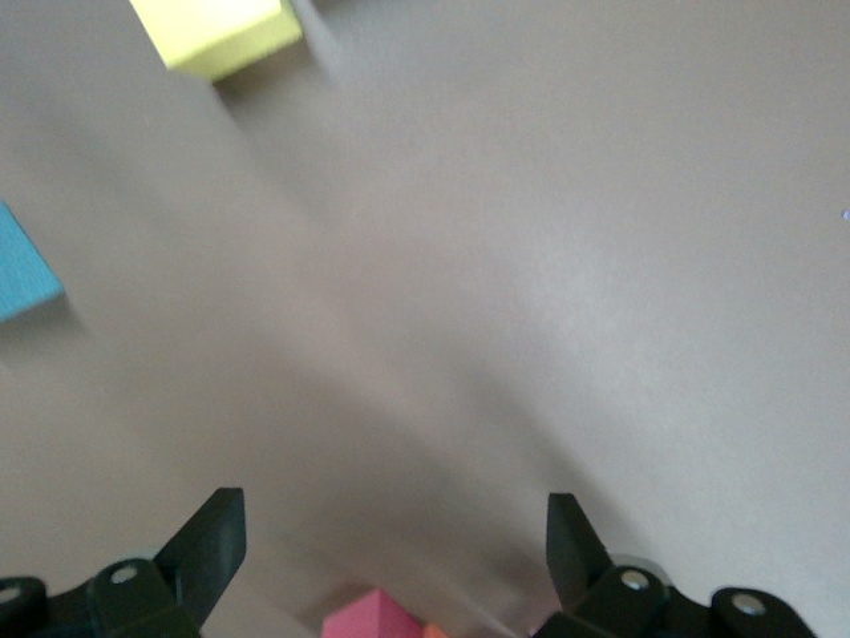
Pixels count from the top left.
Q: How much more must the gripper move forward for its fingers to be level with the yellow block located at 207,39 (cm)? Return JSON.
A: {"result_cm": 7.9}
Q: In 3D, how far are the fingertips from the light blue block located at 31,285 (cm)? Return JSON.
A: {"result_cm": 27.1}
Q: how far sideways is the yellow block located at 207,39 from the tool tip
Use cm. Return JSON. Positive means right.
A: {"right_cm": -8.8}
